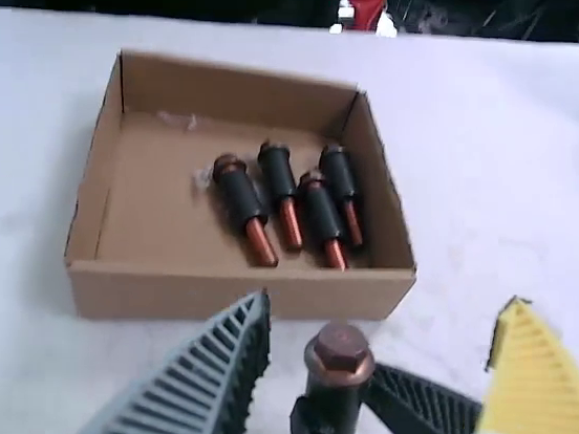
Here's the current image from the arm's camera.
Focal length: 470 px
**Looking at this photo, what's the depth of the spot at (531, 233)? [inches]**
It's 13.0 in away.

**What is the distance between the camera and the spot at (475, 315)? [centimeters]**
27.4 cm or so.

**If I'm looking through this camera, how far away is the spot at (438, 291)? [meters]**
0.281 m or so.

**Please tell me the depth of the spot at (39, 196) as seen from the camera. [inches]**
That's 10.7 in.

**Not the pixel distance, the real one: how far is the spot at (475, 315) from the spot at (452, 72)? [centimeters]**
About 28.2 cm, straight-line.

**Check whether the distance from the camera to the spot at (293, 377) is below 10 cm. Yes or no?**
no

